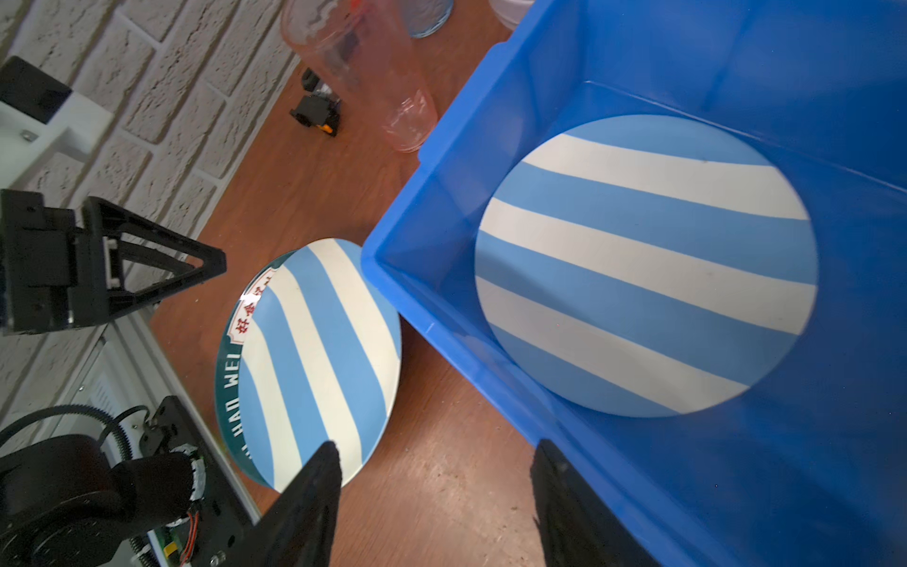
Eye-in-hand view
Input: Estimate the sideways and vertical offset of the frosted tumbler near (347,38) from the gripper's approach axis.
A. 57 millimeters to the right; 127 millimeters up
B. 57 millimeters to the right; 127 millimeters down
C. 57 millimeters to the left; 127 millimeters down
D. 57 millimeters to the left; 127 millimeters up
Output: D
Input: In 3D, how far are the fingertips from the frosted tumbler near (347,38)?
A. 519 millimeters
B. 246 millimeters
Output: B
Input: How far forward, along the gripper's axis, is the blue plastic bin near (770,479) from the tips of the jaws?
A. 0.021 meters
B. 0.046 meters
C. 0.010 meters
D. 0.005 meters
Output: B
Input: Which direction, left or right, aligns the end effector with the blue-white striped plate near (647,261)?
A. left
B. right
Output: B
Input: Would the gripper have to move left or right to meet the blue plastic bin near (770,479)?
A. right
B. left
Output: A
